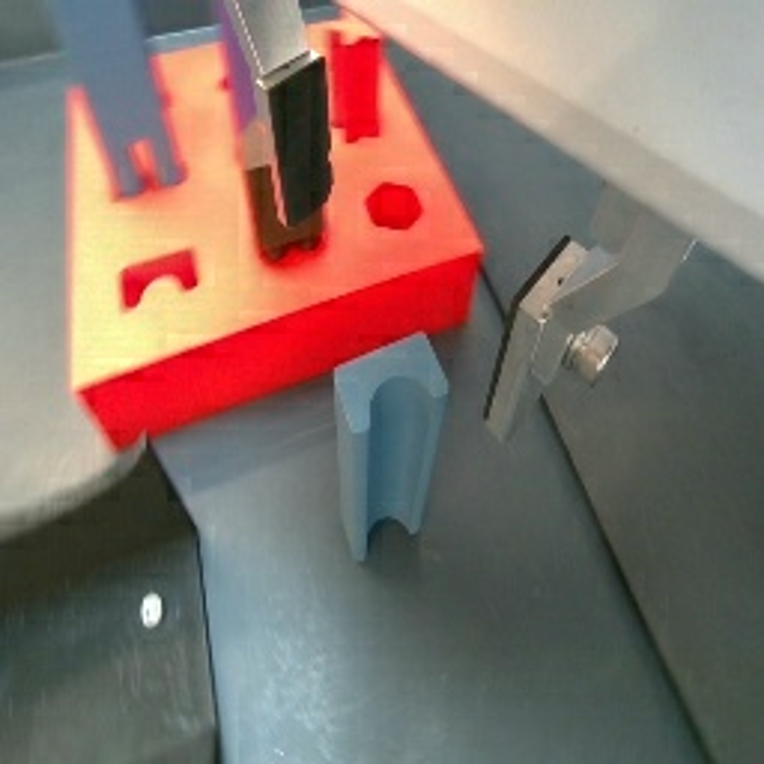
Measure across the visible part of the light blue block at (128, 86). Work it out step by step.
Real span ≈ 3.4 cm
Edge pixels: (92, 99), (154, 78)
Apparent span = √((154 − 92)² + (99 − 78)²) = 65 px
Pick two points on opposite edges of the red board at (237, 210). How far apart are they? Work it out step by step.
Real span ≈ 23.2 cm
Edge pixels: (179, 53), (301, 380)
Apparent span = √((301 − 179)² + (380 − 53)²) = 349 px
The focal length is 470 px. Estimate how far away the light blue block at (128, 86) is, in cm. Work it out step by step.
Depth = focal length × real span ÷ apparent span = 470 × 3.4 ÷ 65 = 24.6 cm
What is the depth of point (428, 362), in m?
0.17
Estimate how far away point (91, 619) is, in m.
0.22
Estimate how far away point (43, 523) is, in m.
0.19
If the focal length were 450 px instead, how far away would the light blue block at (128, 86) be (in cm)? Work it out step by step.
Depth = focal length × real span ÷ apparent span = 450 × 3.4 ÷ 65 = 23.5 cm
